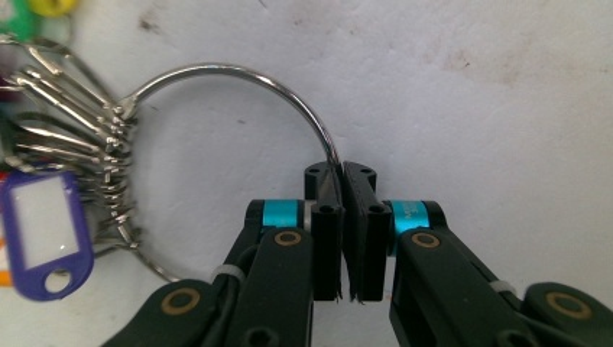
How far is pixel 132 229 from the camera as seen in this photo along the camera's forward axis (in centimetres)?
12.1

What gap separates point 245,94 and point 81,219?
0.068 m

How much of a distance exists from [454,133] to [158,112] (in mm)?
101

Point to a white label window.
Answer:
(45,233)

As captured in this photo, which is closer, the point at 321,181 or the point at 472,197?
the point at 321,181

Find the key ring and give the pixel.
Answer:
(239, 71)

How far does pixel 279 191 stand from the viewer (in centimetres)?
11.4

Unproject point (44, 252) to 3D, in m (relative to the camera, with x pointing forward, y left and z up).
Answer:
(0.101, 0.085, -0.026)

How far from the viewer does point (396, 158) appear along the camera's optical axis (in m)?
0.108

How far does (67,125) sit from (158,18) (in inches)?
1.91

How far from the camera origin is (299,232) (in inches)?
2.67

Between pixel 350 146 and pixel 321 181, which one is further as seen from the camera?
pixel 350 146

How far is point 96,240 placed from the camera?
11.9 centimetres

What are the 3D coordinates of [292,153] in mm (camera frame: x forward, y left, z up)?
(110, 5, 7)

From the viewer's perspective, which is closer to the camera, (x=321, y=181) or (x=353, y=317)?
(x=321, y=181)

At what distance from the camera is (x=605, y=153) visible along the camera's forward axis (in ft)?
0.338

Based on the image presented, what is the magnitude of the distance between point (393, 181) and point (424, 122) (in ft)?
0.074

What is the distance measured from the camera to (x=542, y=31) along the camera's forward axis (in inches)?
3.69

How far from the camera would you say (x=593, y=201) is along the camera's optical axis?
10.8 centimetres
